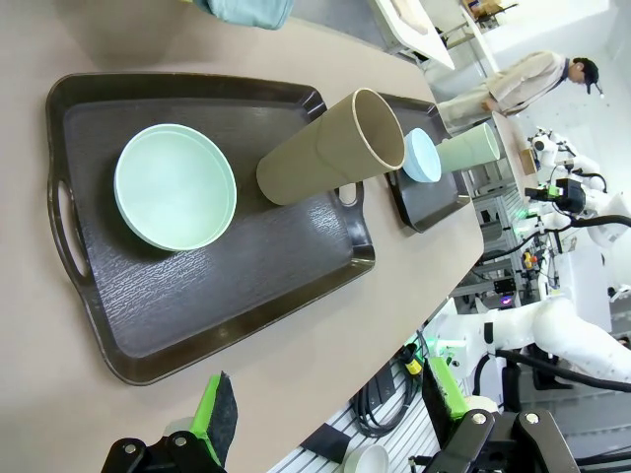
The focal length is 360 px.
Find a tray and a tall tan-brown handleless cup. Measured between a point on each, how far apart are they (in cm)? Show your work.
Tray: at (163, 309), depth ≈ 31.4 cm
Tall tan-brown handleless cup: at (353, 143), depth ≈ 32.9 cm
Gap across the image ≈ 23.9 cm
Depth gap = 32.9 − 31.4 = 1.5 cm
Straight-line distance = √(gap across the image² + depth gap²) = √(23.9² + 1.5²) = 23.9 cm
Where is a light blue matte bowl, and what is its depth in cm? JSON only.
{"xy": [421, 165], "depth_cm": 68.6}
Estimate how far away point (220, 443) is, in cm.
10.8
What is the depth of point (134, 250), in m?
0.304
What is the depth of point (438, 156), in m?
0.781
